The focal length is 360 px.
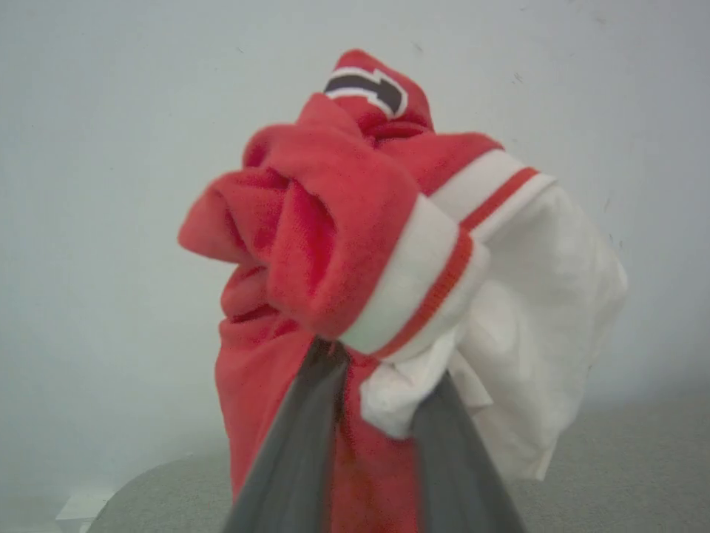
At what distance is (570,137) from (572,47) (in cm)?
10.4

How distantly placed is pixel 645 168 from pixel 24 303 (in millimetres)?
894

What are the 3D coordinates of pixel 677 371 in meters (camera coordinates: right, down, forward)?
(0.577, 0.187, 0.581)

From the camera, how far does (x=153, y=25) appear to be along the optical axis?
0.42 meters

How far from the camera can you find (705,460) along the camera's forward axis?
0.36 m

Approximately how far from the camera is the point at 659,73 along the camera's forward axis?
0.42m

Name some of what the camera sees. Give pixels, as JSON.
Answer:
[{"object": "garment", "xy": [328, 221]}]

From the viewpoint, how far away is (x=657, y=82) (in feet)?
1.41

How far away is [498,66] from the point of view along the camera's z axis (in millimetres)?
428

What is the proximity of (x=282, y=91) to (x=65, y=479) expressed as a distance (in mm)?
770

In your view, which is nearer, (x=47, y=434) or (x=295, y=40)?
(x=295, y=40)

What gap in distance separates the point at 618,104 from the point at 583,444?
0.43 meters

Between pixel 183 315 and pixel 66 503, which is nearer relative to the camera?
pixel 183 315

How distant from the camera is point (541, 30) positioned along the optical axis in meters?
0.41

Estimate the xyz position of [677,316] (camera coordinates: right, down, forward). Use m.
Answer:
(0.535, 0.082, 0.543)

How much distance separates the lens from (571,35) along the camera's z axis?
1.360ft

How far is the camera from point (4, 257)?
20.11 inches

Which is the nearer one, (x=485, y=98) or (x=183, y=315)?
(x=485, y=98)
